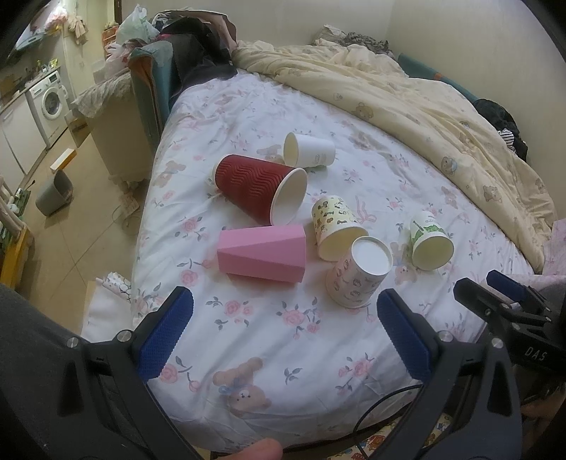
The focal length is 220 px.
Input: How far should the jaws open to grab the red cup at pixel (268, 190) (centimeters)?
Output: 7.7 centimeters.
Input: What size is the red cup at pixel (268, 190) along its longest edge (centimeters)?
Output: 13.5 centimeters.
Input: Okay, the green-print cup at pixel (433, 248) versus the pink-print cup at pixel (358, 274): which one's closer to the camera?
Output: The pink-print cup.
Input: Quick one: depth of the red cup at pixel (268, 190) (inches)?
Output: 10.2 inches.
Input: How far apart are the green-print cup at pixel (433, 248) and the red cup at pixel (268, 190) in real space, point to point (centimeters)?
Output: 25.1 centimeters.
